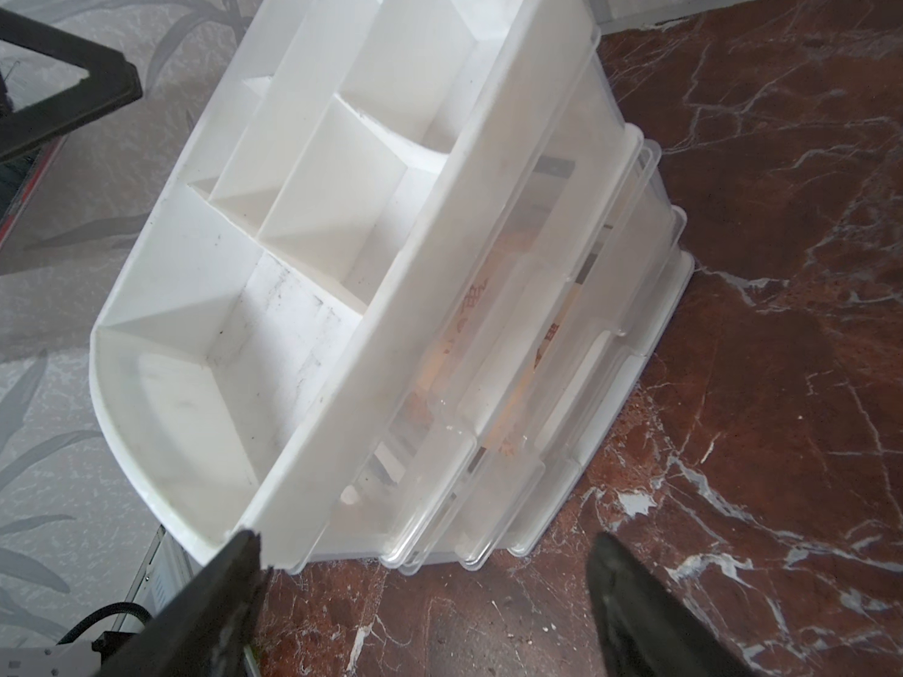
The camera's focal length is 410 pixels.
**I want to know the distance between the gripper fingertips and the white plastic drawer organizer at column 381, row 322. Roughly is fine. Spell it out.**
Six centimetres

